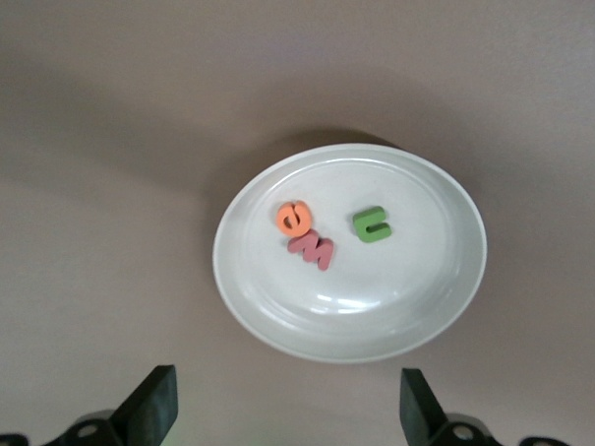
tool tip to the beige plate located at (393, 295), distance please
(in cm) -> 17.2
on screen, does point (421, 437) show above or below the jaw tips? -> below
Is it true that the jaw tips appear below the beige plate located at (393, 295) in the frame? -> yes
